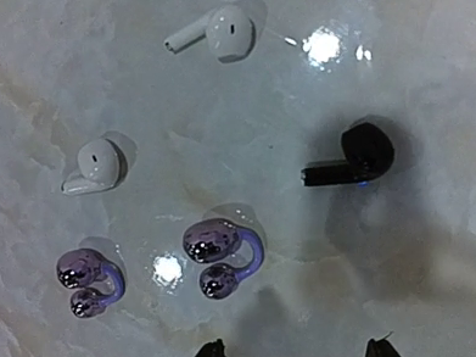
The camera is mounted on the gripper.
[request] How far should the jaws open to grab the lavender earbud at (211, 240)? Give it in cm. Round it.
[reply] 2 centimetres
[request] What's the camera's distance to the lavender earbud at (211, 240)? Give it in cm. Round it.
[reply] 13 centimetres
